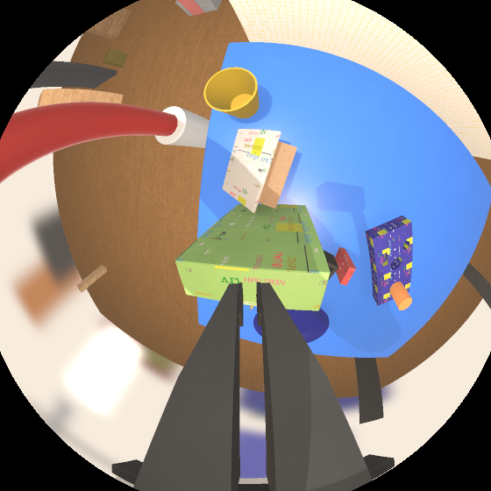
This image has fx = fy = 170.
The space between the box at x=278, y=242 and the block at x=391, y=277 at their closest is 5.4 in.
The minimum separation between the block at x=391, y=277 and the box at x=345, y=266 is 2.2 in.
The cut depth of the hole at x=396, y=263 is 0.9 in.
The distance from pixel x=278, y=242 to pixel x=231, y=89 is 10.8 in.
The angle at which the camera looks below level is 59°.
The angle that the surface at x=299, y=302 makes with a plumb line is 90°.
